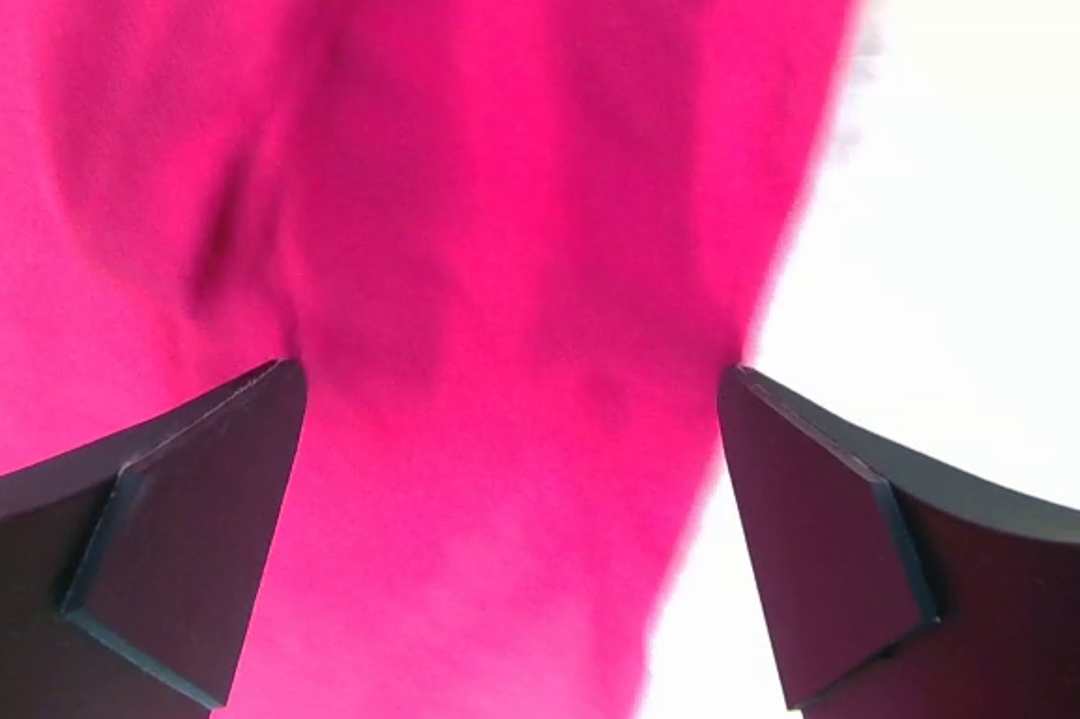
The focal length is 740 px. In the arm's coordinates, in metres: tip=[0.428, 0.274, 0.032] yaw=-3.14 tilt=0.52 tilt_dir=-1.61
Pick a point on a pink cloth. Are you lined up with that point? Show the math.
Pink cloth: at (446, 124)
Spot straight below the gripper: (503, 372)
Offset right in the picture ≈ -0.010 m
Offset up in the picture ≈ 0.051 m
Picture right, in the arm's axes = (cos(yaw), sin(yaw)) = (cos(-3.14), sin(-3.14)) = (-1.000, -0.002)
Picture up, in the arm's axes = (-sin(yaw), cos(yaw)) = (0.002, -1.000)
Move = offset right × picture right + offset up × picture up = -0.010 × (-1.000, -0.002) + 0.051 × (0.002, -1.000) = (0.010, -0.051) m
Target = tip + move = (0.428, 0.274) + (0.010, -0.051) = (0.438, 0.223) m
Distance to move = √(0.010² + (-0.051)²) = 0.052 m
Lined up (within 0.02 m)? 0.052 ≥ 0.02, so no
